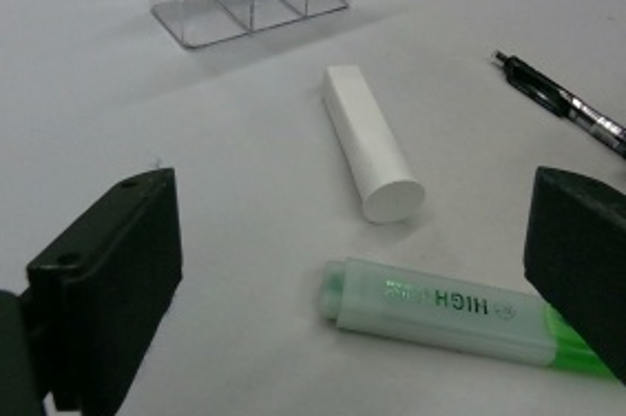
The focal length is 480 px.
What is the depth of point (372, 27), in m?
0.32
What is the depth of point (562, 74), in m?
0.31
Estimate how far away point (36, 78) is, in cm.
24.8
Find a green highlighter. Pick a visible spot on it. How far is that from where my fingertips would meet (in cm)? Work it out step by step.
Where the fingertips would meet: at (356, 193), depth ≈ 11.4 cm
Green highlighter: at (461, 317), depth ≈ 16.4 cm
Ahead = object depth - fingertip depth = 16.4 - 11.4 = 5.0 cm
Right of the fingertips ≈ 4.0 cm
Down from the fingertips ≈ 4.6 cm
Straight-line distance = sqrt(ahead^2 + right^2 + down^2) = sqrt(5.0^2 + 4.0^2 + 4.6^2) = 7.9 cm
